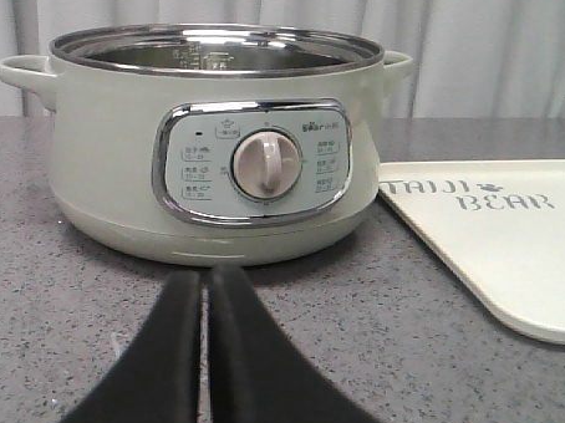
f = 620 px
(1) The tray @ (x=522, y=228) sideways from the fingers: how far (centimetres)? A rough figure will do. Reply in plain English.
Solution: To line the gripper up with the tray @ (x=522, y=228), it needs to move 25 centimetres to the right.
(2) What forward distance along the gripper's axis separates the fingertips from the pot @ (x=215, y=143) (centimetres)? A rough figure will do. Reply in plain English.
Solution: Looking down the gripper's axis, the fingertips are behind the pot @ (x=215, y=143) by 22 centimetres.
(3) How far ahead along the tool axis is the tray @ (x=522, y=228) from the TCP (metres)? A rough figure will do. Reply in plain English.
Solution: Looking down the gripper's axis, the fingertips are behind the tray @ (x=522, y=228) by 0.31 metres.
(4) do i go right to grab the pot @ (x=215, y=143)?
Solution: yes
